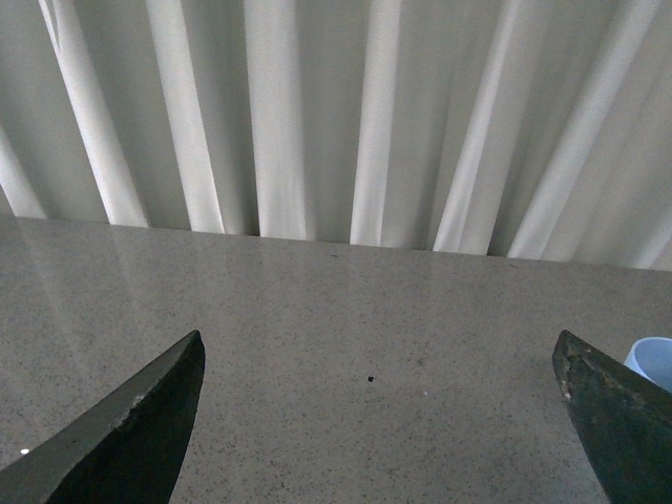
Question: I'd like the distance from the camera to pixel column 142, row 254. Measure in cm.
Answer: 65.4 centimetres

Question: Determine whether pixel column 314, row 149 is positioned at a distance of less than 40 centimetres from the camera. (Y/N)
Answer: N

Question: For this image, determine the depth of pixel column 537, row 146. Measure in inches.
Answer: 22.9 inches

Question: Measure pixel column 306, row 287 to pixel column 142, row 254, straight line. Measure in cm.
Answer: 27.4 centimetres

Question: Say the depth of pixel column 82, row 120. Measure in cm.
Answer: 61.3 centimetres

